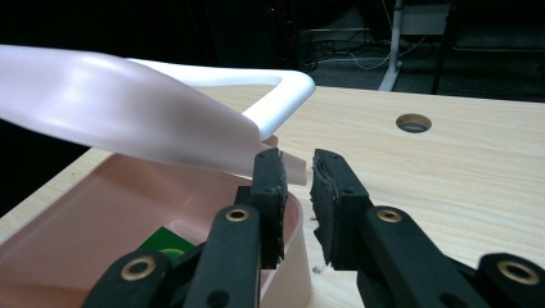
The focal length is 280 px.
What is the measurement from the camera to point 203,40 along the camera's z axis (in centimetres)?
156.1

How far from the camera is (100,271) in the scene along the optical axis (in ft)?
0.95

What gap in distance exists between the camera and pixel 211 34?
1.53 metres

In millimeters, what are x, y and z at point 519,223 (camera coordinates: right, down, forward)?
(254, 72, 284)

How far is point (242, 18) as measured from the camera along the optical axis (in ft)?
4.89

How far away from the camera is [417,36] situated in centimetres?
168.2

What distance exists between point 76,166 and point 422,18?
1.60 meters

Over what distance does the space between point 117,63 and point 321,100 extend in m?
0.46

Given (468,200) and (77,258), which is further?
(468,200)

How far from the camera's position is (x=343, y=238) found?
76 millimetres

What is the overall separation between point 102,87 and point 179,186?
0.24 m

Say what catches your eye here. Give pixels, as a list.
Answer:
- lid (121,109)

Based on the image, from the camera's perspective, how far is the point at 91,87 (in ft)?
0.29

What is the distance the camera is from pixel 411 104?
0.46 m

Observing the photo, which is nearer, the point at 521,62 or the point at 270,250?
the point at 270,250

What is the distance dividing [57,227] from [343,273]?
0.898 feet

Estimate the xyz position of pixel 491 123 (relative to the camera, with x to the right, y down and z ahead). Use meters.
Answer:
(0.313, -0.042, 0.395)

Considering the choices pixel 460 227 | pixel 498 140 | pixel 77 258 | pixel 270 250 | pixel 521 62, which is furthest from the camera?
pixel 521 62
